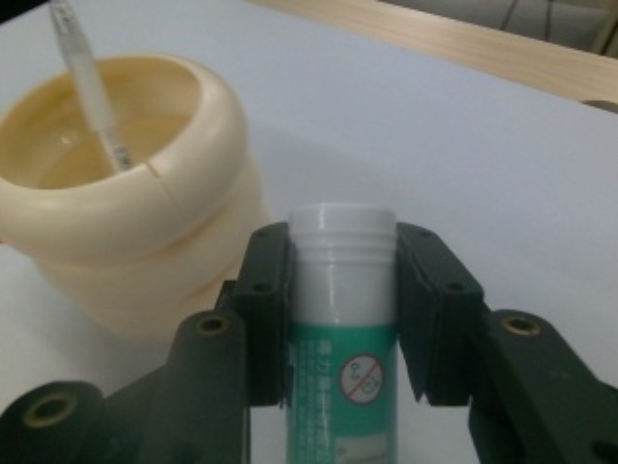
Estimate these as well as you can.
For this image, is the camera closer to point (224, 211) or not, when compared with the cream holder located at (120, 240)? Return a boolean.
false
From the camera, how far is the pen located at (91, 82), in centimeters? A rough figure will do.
17 centimeters
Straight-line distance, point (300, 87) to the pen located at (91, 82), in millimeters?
177 millimeters
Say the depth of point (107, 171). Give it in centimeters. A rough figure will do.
20 centimeters
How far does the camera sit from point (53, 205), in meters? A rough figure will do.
0.13 meters
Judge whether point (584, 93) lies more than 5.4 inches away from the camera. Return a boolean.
true
